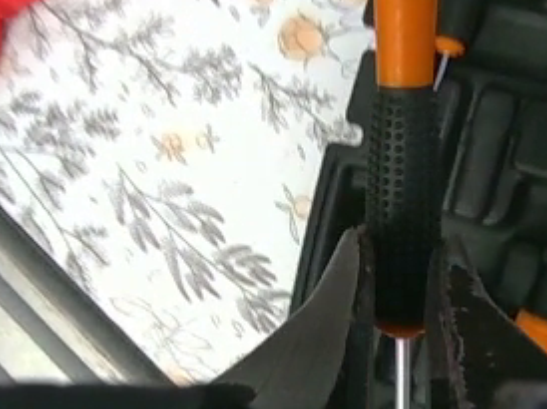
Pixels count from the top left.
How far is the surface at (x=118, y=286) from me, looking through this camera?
33.9 centimetres.
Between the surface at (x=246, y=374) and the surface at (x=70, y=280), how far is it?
27.8 centimetres.
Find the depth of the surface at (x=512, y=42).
24.5 centimetres.
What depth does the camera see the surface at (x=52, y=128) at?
35.5 centimetres.
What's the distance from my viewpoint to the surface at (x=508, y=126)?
24.4 centimetres.
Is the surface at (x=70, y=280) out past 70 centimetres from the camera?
No.
